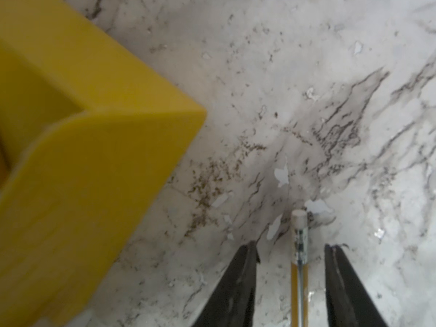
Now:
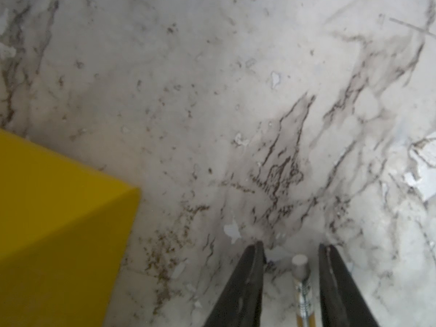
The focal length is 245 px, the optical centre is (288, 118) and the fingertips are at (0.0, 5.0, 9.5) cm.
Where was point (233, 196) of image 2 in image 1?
[291, 143]
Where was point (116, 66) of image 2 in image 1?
out of view
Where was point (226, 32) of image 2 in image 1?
out of view
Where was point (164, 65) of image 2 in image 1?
[259, 7]
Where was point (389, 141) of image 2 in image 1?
out of view
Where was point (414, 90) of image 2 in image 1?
out of view
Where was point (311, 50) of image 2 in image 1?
[396, 31]
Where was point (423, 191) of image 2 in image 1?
out of view
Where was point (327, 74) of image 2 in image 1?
[405, 56]
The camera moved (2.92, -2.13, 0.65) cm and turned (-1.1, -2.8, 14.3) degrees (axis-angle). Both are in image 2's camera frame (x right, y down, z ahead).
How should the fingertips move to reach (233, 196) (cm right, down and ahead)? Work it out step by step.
Same point in image 1: (291, 143)
Lens distortion: small
Corrected for the turn = (291, 143) rotated by (1.1, 2.8, -14.3) degrees = (308, 135)
Disparity in x = 308 - 233 = 75 px
Pixels from centre = 308 - 288 = 20 px
Depth = (focal length · move right - pixels from centre · move ahead) / disparity = (245 · 2.92 - 20 · 0.65) / 75 = (715.4 - 13) / 75 = 702.4 / 75 = 9.4 cm
Right of the camera ≈ -2.1 cm
Down from the camera ≈ 2.8 cm
From the fingertips = (right, down, depth) - fingertips = (-2.1, 2.8, 9.4) - (0.0, 5.0, 9.5) = (-2.1, -2.2, -0.1) cm
Between the fingers? no
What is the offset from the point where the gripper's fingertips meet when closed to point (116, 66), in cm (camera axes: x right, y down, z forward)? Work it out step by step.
Same point in image 1: out of view, so can't triangulate
Depth by eye ≈ 9.2 cm
Right of the camera = (x - centre x) · depth / focal length = (116 - 288) · 9.2 / 245 = -6.5 cm
Down from the camera = (y - centre y) · depth / focal length = (66 - 118) · 9.2 / 245 = -2.0 cm
From the fingertips = (right, down, depth) - fingertips = (-6.5, -2.0, 9.2) - (0.0, 5.0, 9.5) = (-6.5, -7.0, -0.3) cm
Between the fingers? no
